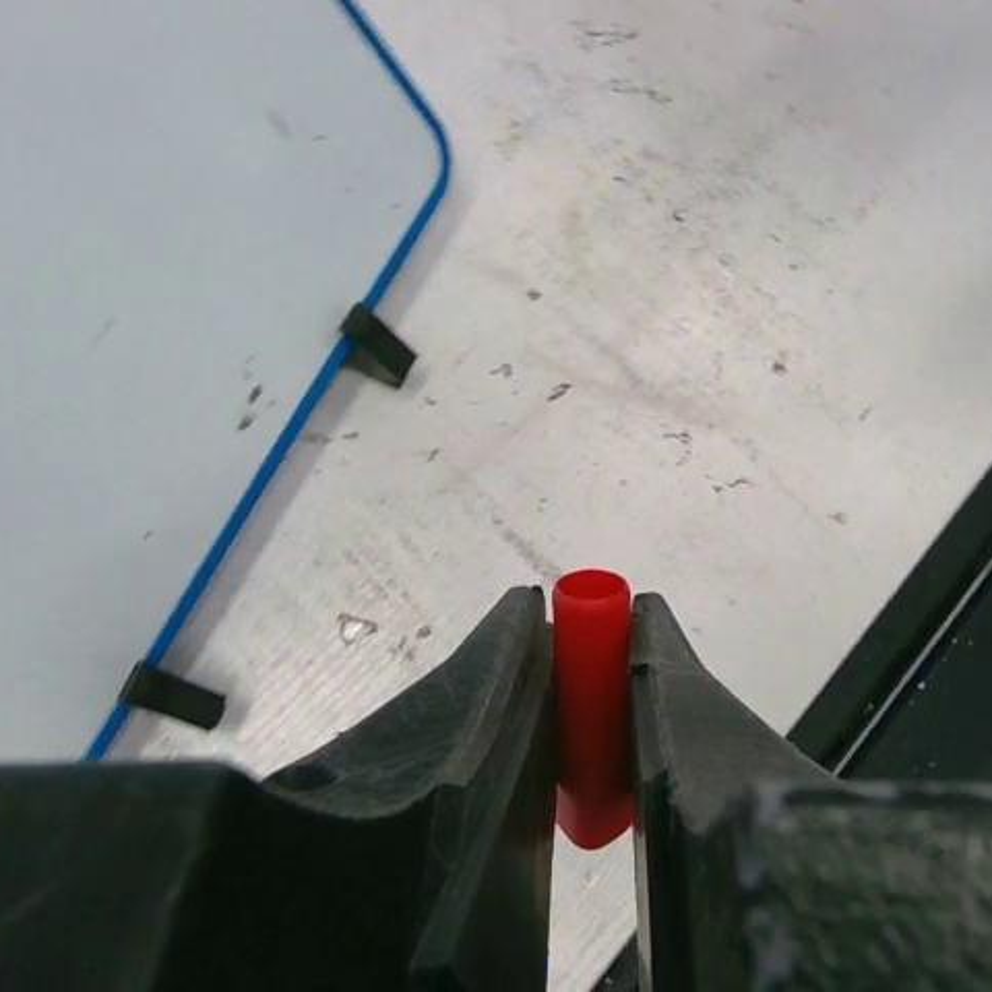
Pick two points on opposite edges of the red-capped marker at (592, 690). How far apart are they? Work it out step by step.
Physical size ≈ 4.1 cm
Opposite edges: (591, 571), (594, 848)
Size in pixels = √((594 − 591)² + (848 − 571)²) = 277 px
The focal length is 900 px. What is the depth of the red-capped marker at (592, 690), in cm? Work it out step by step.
Distance from the camera = focal length × physical size / size in pixels = 900 × 4.1 / 277 = 13.3 cm
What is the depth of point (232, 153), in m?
0.28
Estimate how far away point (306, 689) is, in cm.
31.6
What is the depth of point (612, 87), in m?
0.41
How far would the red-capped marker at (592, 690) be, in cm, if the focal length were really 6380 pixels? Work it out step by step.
Distance from the camera = focal length × physical size / size in pixels = 6380 × 4.1 / 277 = 94.4 cm
